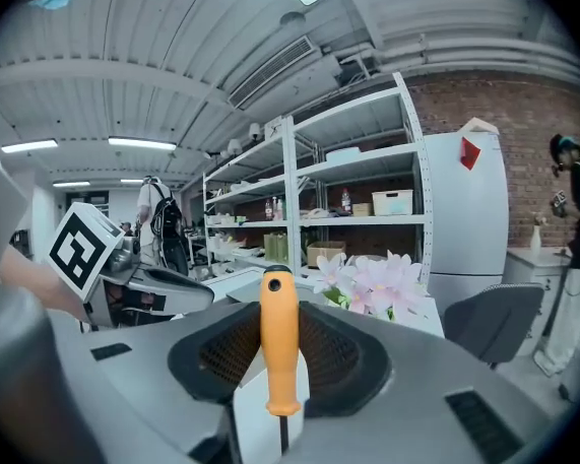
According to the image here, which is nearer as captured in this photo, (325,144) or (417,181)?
(417,181)

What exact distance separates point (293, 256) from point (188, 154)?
152.85 inches

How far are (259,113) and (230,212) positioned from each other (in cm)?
190.7

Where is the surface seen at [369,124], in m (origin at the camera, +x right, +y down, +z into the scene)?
(0.719, -0.951, 1.127)

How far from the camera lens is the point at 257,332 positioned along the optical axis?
9.7 cm

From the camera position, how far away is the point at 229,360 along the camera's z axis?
0.218 feet

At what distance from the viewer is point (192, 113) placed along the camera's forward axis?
1858mm

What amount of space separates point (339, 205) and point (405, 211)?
2.919 ft

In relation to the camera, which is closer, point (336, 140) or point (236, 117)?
point (336, 140)

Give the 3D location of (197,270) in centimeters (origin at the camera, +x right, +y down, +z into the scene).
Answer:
(-195.8, 83.5, 290.5)

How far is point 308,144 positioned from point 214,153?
170.9 centimetres

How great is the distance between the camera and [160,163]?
338.0cm

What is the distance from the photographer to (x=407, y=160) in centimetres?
91.5

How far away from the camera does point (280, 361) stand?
8.7 cm

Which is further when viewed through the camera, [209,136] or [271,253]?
[209,136]

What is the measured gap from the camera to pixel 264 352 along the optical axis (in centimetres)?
9.3

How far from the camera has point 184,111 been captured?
5.803 ft

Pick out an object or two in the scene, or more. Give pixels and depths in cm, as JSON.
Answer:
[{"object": "handle", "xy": [278, 349], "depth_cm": 9.0}]
